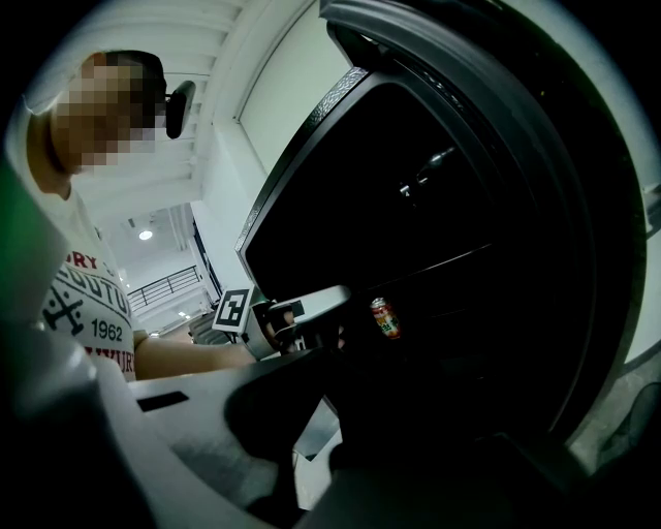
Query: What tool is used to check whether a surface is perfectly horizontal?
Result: A spirit level
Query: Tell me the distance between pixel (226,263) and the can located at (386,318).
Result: ~77.7 inches
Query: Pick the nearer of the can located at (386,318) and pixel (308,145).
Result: pixel (308,145)
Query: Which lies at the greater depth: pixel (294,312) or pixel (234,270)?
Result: pixel (234,270)
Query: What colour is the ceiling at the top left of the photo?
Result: The ceiling is white.
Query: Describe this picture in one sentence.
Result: A person with a blurred face and a printed T-shirt reaches with a hand-held device towards a small, colourful can in a dark space, seen through a fisheye lens in a bright white room.
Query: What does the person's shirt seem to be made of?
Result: Fabric, probably cotton
